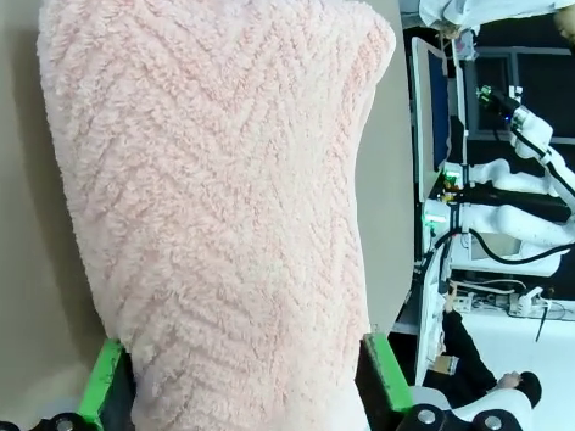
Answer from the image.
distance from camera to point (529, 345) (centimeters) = 357
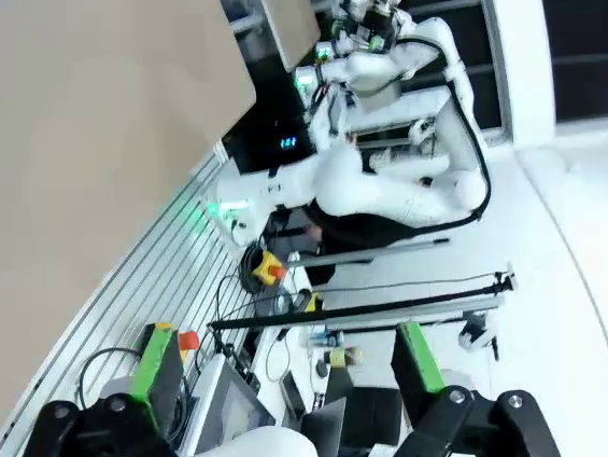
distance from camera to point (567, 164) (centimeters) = 336
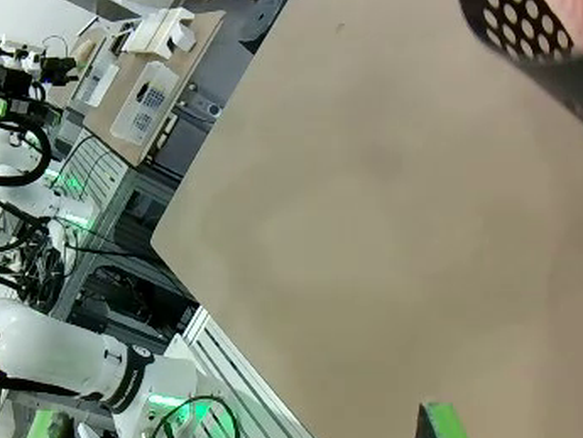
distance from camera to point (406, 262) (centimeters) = 64
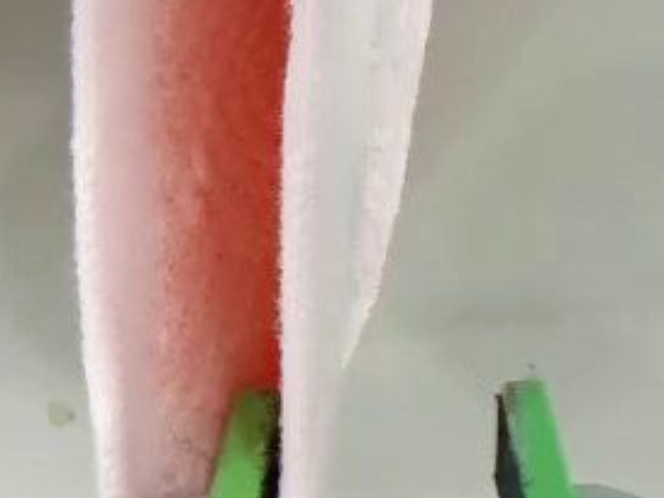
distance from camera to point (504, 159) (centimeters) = 47
